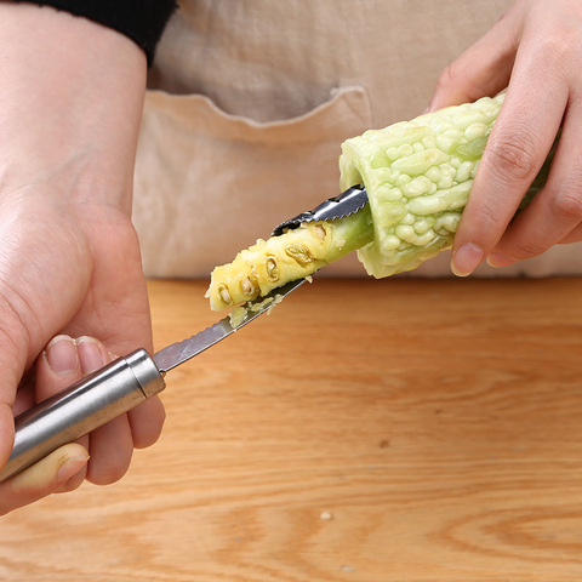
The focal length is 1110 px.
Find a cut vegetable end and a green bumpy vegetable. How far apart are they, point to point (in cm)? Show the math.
Cut vegetable end: at (286, 258), depth ≈ 35.6 cm
Green bumpy vegetable: at (393, 214), depth ≈ 35.3 cm
Offset in the image plane ≈ 3.7 cm
Depth offset = 35.6 − 35.3 = 0.3 cm
Total distance = √(offset in the image plane² + depth offset²) = √(3.7² + 0.3²) = 3.7 cm
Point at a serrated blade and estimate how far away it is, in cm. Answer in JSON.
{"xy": [218, 330], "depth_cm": 36.3}
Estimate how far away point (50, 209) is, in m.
0.398
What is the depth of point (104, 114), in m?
0.435
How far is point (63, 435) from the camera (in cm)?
35.1
